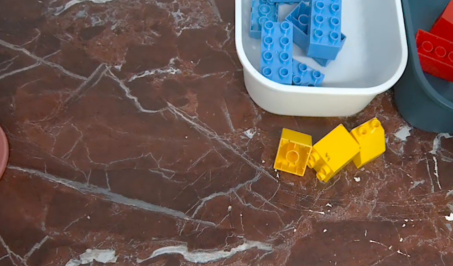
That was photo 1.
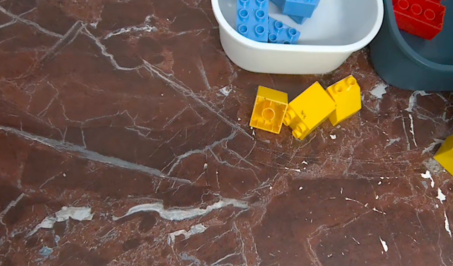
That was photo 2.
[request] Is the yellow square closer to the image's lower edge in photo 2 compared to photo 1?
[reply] no
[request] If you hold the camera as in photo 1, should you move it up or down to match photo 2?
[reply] down
